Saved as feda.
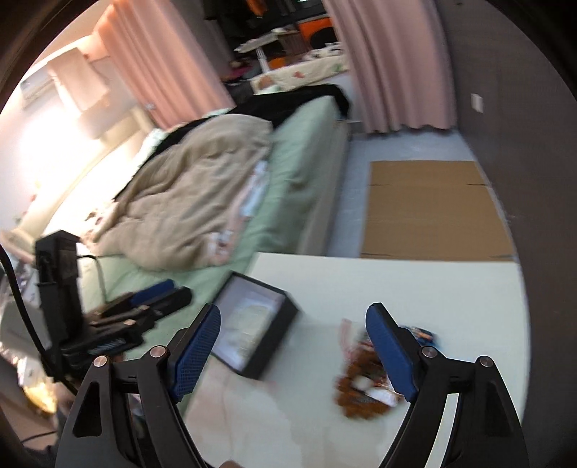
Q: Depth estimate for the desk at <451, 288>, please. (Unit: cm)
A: ~23.2 cm.
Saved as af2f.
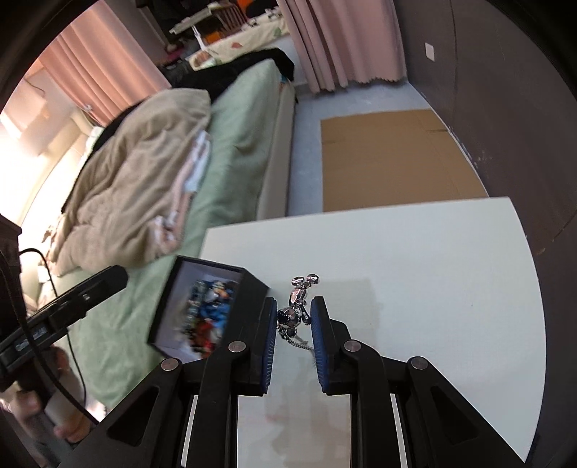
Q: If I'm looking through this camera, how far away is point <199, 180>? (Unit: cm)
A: ~41.0 cm.
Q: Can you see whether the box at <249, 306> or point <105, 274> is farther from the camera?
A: The box at <249, 306>.
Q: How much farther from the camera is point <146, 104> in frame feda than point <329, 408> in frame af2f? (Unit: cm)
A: 136.1 cm.
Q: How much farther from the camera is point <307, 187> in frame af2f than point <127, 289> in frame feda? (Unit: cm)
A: 39.5 cm.
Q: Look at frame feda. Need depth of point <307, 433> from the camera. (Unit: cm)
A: ~19.0 cm.
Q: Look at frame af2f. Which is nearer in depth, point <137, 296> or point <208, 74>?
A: Point <137, 296>.
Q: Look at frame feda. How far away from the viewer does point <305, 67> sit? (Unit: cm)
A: ~118.5 cm.
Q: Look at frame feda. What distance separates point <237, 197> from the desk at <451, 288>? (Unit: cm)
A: ~48.1 cm.
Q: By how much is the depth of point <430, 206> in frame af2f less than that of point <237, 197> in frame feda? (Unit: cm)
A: 30.2 cm.
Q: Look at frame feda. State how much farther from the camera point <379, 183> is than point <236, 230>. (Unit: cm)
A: ~59.5 cm.
